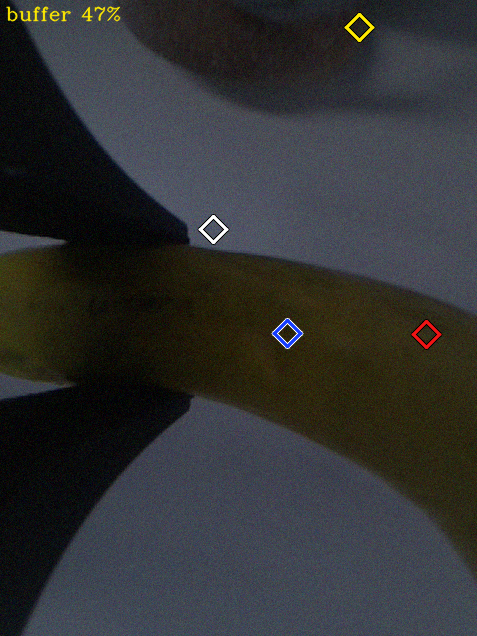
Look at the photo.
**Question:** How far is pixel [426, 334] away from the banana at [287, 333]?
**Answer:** around 23 mm

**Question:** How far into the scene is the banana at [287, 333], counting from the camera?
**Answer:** around 85 mm

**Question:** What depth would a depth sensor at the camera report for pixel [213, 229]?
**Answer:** around 277 mm

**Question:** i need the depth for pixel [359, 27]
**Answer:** around 253 mm

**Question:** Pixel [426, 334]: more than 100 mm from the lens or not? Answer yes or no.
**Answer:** no

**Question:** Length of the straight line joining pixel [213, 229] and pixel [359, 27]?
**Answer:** around 128 mm

